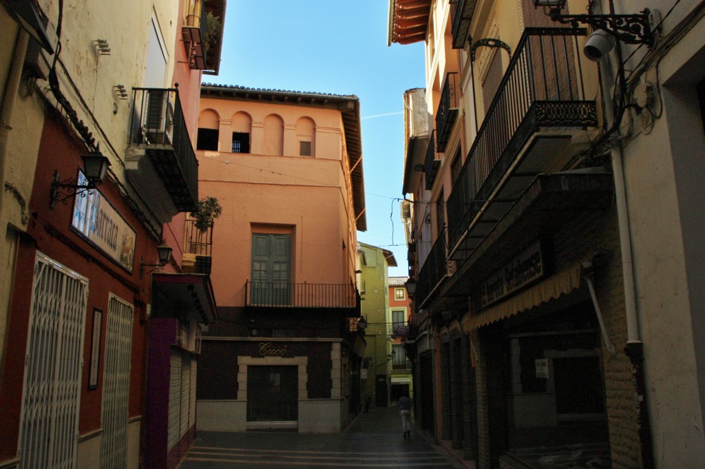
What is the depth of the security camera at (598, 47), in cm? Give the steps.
Edges: (607, 32), (589, 60)
Actual size ≈ 25.9 cm
Apparent size = √((607 − 589)² + (60 − 32)²) = 33 px
Focal length ≈ 610 px
Depth = focal length × actual size ÷ apparent size = 610 × 25.9 ÷ 33 = 478.8 cm
